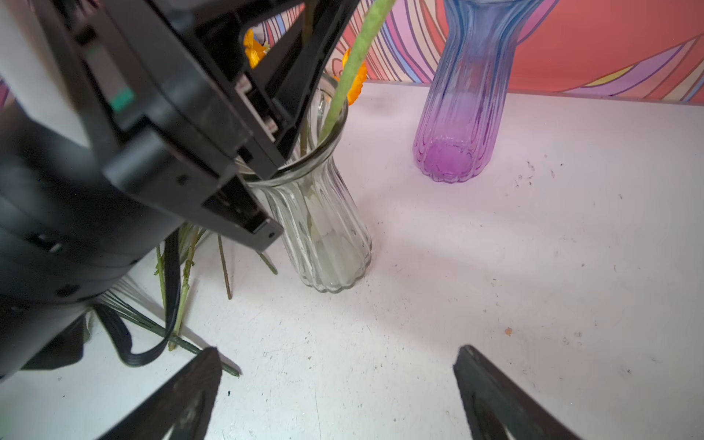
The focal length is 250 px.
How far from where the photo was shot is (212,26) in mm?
72

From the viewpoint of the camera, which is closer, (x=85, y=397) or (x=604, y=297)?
(x=604, y=297)

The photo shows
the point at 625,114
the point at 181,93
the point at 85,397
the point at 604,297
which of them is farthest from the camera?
the point at 625,114

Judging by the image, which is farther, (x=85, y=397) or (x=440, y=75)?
(x=85, y=397)

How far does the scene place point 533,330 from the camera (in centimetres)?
25.7

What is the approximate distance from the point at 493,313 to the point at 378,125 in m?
0.33

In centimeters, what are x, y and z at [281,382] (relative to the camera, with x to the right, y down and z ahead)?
(-6.3, 17.1, 27.5)

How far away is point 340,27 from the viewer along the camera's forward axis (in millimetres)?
103

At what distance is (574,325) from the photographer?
0.830ft

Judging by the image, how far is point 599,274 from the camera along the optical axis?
0.888ft

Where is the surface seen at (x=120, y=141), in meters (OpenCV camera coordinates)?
(-0.045, -0.015, 0.051)

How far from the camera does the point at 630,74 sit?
38.2 cm

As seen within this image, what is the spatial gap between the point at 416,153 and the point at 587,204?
0.723 ft

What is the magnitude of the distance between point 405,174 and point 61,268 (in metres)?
0.37

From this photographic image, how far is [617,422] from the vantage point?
0.21 m

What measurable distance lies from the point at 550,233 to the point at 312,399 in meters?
0.33

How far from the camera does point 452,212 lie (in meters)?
0.34
